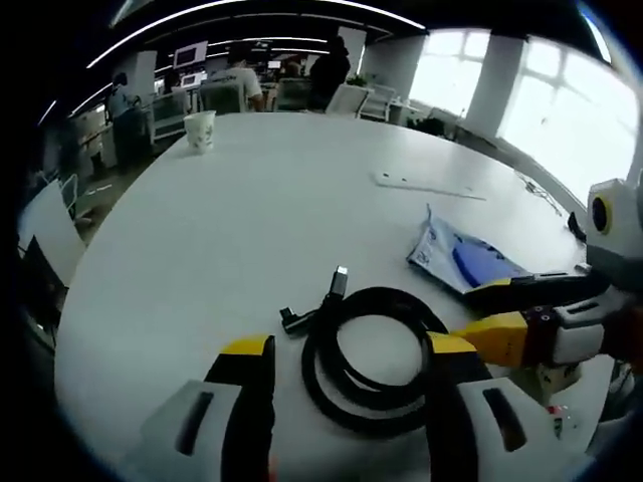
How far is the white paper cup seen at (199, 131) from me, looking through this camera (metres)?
Estimated at 0.292 metres.
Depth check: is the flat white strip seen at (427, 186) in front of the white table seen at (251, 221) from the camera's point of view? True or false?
False.
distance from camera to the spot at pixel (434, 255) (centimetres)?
The camera is 20.5 centimetres from the spot at pixel (434, 255).
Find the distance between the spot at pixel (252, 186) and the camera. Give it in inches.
I'd estimate 10.3 inches.
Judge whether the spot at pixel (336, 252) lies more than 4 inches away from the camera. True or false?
True.
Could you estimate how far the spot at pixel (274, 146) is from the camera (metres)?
Roughly 0.384 metres from the viewpoint.
